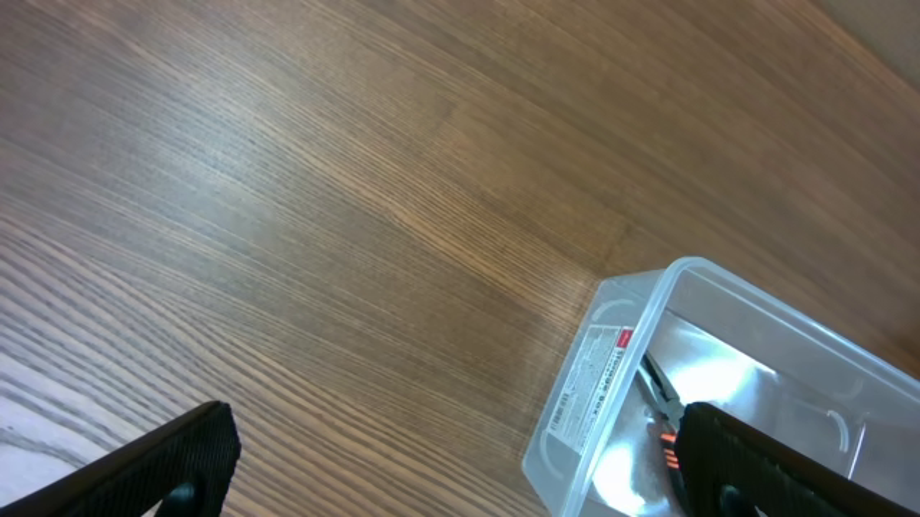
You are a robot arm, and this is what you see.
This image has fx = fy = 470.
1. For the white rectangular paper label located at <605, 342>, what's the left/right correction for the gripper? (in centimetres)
Right by 9.4 cm.
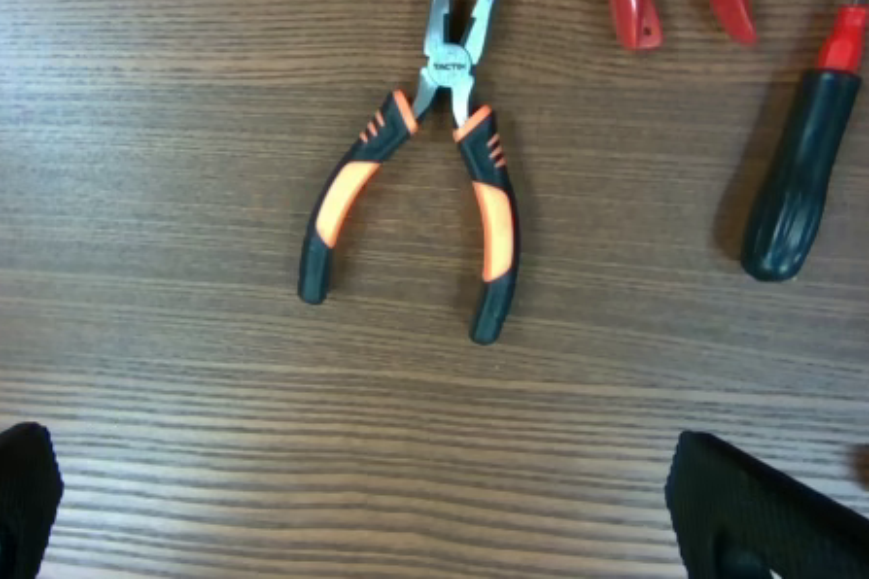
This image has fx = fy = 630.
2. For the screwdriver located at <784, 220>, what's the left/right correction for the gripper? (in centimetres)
Right by 14.7 cm.
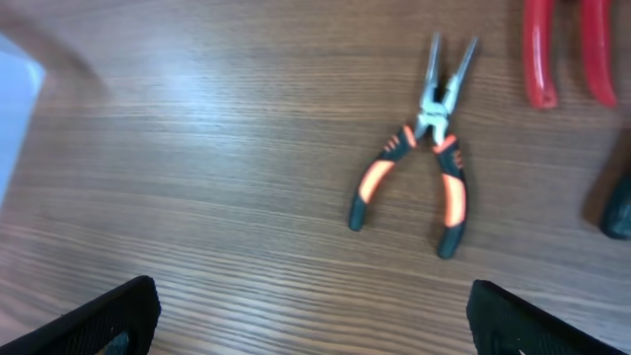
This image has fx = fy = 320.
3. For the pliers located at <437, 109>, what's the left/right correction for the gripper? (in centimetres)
Right by 8.9 cm.
